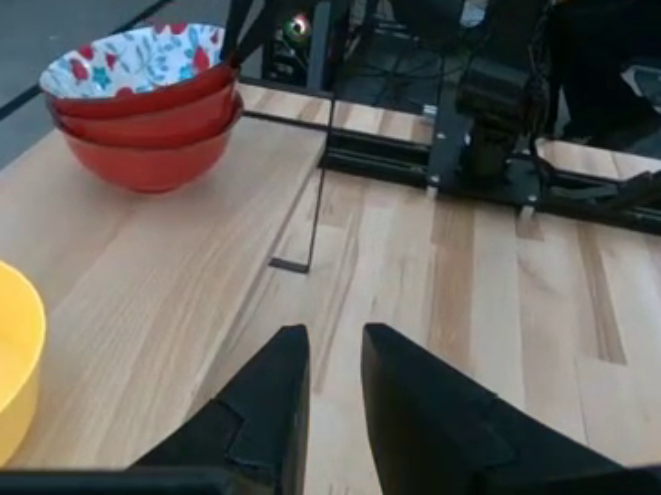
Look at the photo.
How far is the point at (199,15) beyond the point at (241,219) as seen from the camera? ~3.099 m
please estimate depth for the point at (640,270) ~0.623 m
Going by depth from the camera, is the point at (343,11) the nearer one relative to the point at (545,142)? No
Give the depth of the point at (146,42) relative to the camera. ~0.391 m
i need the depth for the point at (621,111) ~2.259 m
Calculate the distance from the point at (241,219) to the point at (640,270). ~0.451 m
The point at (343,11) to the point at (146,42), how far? ~2.173 m
